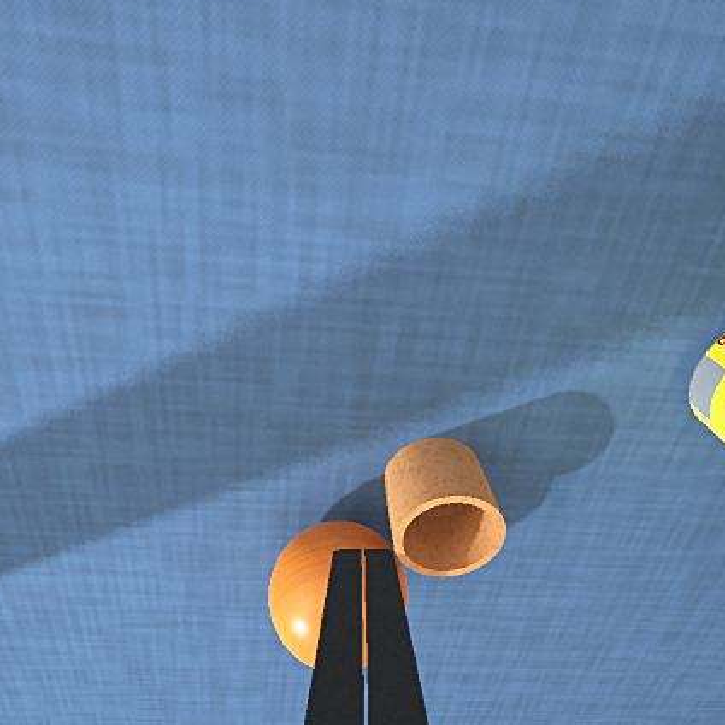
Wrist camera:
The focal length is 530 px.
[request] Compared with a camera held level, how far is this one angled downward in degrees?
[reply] approximately 60°
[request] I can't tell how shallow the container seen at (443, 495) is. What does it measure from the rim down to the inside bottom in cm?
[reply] approximately 3 cm
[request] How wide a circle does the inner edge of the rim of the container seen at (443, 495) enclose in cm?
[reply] approximately 4 cm
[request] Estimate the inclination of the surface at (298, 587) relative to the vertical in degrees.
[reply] approximately 26°
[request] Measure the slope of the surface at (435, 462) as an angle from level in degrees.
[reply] approximately 89°
